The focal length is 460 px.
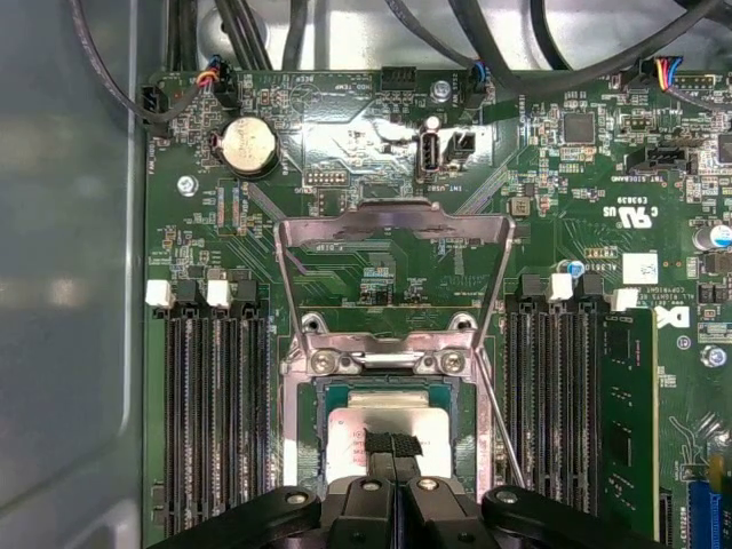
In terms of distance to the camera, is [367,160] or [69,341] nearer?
[69,341]

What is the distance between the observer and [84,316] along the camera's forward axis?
0.450 ft

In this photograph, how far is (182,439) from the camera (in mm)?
165

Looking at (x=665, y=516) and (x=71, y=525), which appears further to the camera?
(x=665, y=516)

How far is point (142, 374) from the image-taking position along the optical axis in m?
0.167

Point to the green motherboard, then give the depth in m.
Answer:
(343, 149), 0.170 m

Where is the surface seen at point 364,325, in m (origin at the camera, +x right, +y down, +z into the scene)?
(0.000, 0.016, 0.168)

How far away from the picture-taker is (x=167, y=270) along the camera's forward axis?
0.169 metres

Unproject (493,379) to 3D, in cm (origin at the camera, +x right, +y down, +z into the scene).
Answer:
(4.8, 3.6, 16.6)

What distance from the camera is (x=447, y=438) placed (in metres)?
0.160

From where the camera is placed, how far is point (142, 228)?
16.9 cm

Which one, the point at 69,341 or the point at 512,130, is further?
the point at 512,130

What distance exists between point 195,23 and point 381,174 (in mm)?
104

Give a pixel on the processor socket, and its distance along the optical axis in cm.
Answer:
(307, 423), 16.5 cm

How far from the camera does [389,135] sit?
0.558 feet

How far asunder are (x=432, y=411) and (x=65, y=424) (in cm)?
11.4

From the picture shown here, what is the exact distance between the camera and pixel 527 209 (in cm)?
16.7

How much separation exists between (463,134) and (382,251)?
50 millimetres

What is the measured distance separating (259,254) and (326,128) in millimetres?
54
